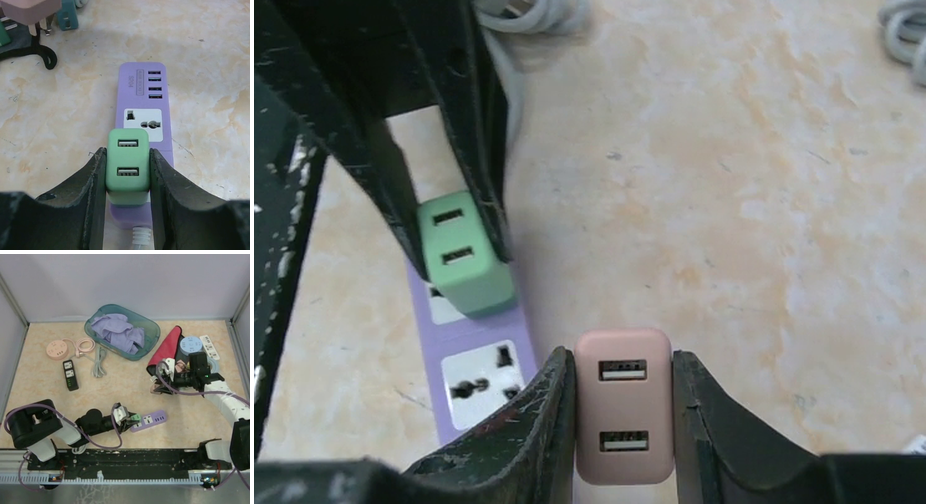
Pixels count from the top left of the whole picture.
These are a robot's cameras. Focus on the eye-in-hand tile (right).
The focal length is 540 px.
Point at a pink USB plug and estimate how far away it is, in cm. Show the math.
Location: (624, 408)
Edges: (623, 330), (626, 484)
Size in the image = sqrt((626 - 623)**2 + (484 - 330)**2) = 154 px
Physical size ~ 3.9 cm
Depth = focal length * physical size / size in the image = 540 * 3.9 / 154 = 13.7 cm
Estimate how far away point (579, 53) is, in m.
0.336
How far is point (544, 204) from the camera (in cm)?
30.2
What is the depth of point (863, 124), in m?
0.326
